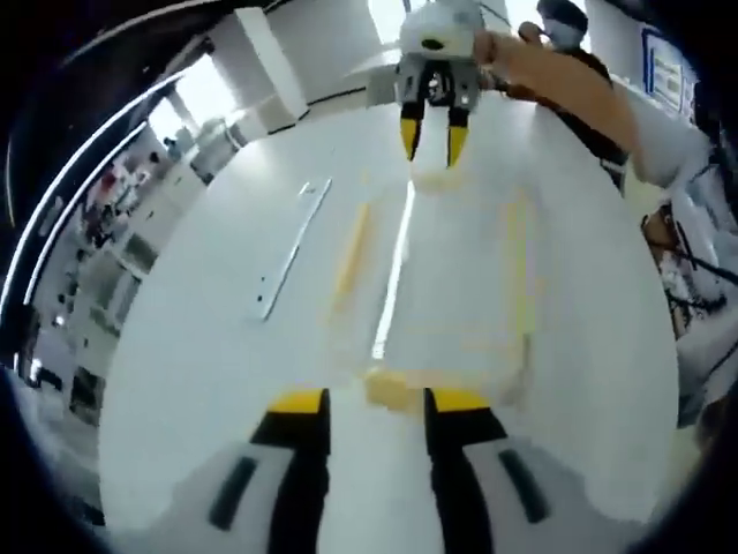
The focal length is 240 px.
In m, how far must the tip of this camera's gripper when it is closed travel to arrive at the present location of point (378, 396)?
0.11

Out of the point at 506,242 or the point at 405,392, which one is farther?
the point at 506,242

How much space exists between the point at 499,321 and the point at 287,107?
15.248ft

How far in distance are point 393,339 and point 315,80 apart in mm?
5359

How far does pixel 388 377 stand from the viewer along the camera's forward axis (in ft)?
0.73

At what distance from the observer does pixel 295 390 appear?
9.24 inches

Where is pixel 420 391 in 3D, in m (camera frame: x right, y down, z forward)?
(0.043, 0.107, 0.206)

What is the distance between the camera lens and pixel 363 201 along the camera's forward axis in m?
0.38

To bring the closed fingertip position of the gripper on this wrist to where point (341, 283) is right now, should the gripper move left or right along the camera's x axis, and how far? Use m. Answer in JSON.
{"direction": "left", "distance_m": 0.037}

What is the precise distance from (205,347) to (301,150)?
1.850 ft

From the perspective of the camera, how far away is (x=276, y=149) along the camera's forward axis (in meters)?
0.70

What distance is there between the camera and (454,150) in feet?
0.76

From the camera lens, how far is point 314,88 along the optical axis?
3741 mm

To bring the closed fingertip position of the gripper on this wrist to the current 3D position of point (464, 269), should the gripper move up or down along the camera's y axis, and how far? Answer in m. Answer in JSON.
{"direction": "up", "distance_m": 0.059}

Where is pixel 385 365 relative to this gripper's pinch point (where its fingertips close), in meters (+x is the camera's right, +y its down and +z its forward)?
(0.014, 0.036, 0.105)

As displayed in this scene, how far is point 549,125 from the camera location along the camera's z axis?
0.41 meters

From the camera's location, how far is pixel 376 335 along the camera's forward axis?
250 millimetres

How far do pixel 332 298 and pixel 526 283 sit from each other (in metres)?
0.23

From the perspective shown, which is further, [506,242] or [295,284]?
[295,284]

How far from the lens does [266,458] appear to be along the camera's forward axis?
0.182 ft

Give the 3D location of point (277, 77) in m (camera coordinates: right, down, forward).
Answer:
(-1.696, -3.501, 2.942)

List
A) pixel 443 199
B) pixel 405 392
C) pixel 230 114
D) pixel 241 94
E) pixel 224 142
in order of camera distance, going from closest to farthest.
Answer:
pixel 405 392
pixel 443 199
pixel 224 142
pixel 241 94
pixel 230 114

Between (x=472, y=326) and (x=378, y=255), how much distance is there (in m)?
0.15

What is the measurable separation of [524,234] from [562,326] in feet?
0.42

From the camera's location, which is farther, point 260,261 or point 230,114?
point 230,114

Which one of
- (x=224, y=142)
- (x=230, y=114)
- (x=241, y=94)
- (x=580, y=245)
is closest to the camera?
(x=580, y=245)

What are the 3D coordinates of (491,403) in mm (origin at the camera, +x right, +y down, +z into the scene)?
(107, 114, 180)
